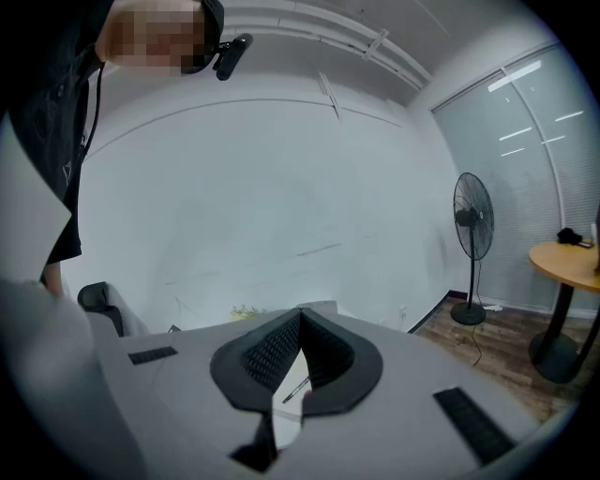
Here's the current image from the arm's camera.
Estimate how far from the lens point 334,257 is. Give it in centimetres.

83.1 centimetres.

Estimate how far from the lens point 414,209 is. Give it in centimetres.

109.1 centimetres.

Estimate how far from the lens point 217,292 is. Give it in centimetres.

64.3 centimetres.

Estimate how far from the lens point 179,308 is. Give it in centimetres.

57.6 centimetres.

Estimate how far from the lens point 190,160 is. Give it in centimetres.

61.7 centimetres.

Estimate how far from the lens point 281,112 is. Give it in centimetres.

77.5 centimetres.

